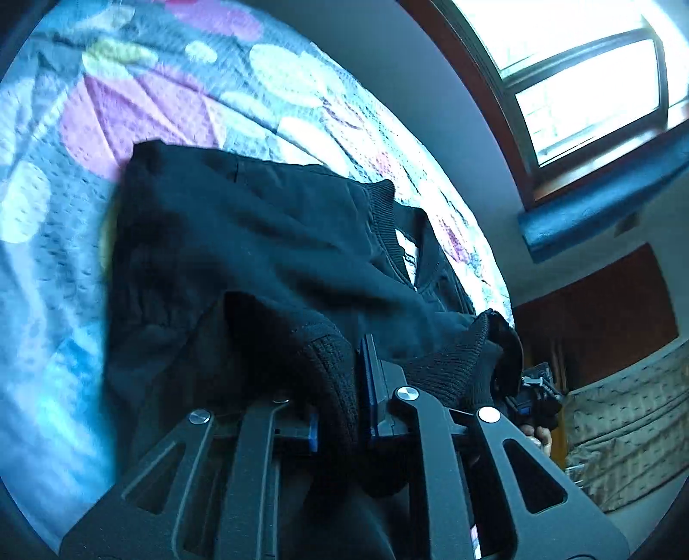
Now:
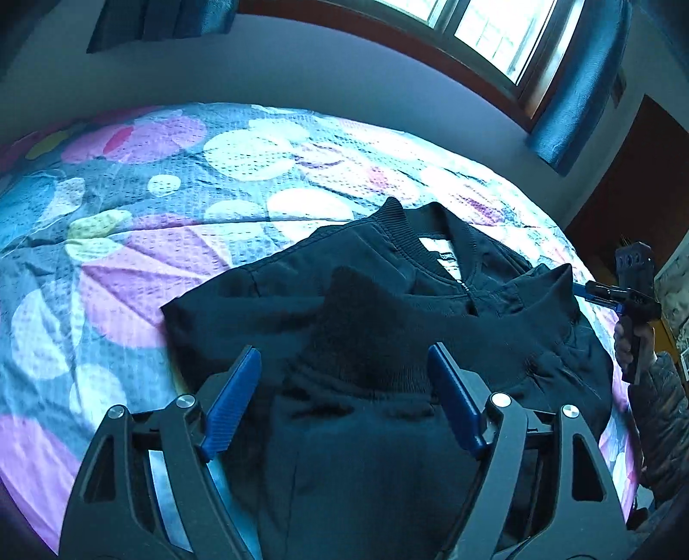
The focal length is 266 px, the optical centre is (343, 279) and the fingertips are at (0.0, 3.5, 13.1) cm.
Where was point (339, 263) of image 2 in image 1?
[321, 202]
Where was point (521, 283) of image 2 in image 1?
[463, 319]
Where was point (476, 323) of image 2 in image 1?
[414, 327]
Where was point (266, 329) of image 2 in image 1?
[228, 216]
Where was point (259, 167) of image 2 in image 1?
[289, 89]
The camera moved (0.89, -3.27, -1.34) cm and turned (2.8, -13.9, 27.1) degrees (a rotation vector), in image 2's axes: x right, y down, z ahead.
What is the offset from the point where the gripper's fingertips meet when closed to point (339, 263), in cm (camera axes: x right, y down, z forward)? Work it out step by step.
In image 1: (321, 202)
Lens distortion: small
Without the rotation = (321, 202) rotated by (-2.8, 13.9, -27.1) degrees = (354, 219)
Shift in y = 219 − 263 = -44 px
Pixels from centre = 219 − 279 = -60 px
Depth = (focal length × move down − pixels from centre × move ahead) ÷ shift = (266 × (-3.27) − (-60) × (-1.34)) ÷ (-44) = (-869.82 − 80.4) ÷ (-44) = -950.22 ÷ (-44) = 21.6 cm
Right of the camera = (x − centre x) × depth ÷ focal length = (339 − 343) × 21.6 ÷ 266 = -0.3 cm
Down from the camera = (y − centre y) × depth ÷ focal length = (263 − 279) × 21.6 ÷ 266 = -1.3 cm
From the fingertips = (right, down, depth) − fingertips = (-0.3, -1.3, 21.6) − (0.0, 3.5, 13.1) = (-0.3, -4.8, 8.5) cm
Would closing now pinch that exact spot? no
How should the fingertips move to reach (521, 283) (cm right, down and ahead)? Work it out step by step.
In image 1: (463, 319)
Lens distortion: too large to triangulate
Estimated depth ≈ 27.2 cm
Right of the camera ≈ 21.7 cm
Down from the camera ≈ 0.5 cm
From the fingertips = (right, down, depth) − fingertips = (21.7, 0.5, 27.2) − (0.0, 3.5, 13.1) = (21.7, -3.0, 14.1) cm
Would closing now pinch that exact spot? no
